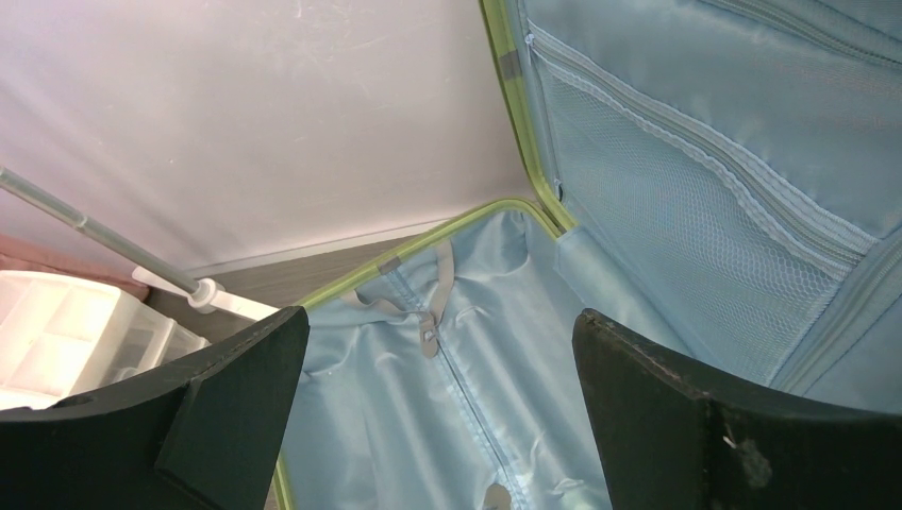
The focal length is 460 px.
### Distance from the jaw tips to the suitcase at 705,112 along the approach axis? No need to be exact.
Approximately 14 cm.

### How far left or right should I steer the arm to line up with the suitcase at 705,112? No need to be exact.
Approximately 15 cm to the right.

